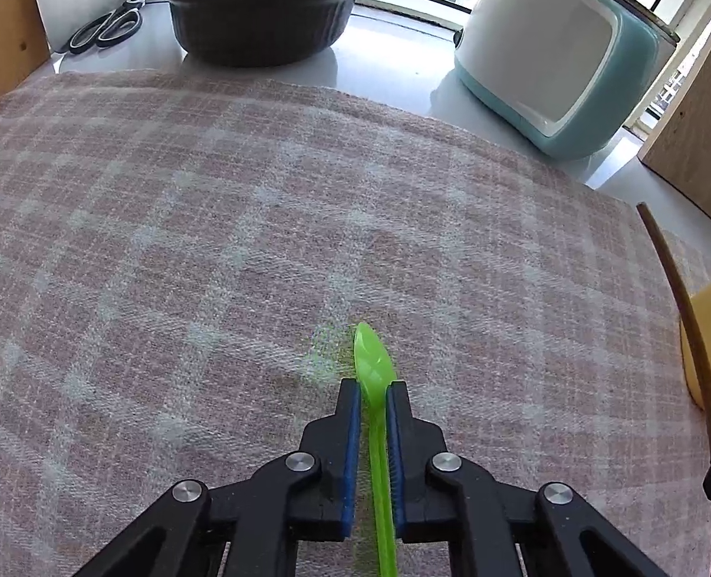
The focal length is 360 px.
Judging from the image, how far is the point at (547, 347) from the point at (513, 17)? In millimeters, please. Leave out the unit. 230
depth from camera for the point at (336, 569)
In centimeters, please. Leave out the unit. 10.2
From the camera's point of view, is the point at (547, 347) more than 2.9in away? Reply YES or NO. YES
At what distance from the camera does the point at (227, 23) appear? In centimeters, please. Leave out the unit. 19.0
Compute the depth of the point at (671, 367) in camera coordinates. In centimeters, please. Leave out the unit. 17.3
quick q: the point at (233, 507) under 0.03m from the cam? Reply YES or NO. NO
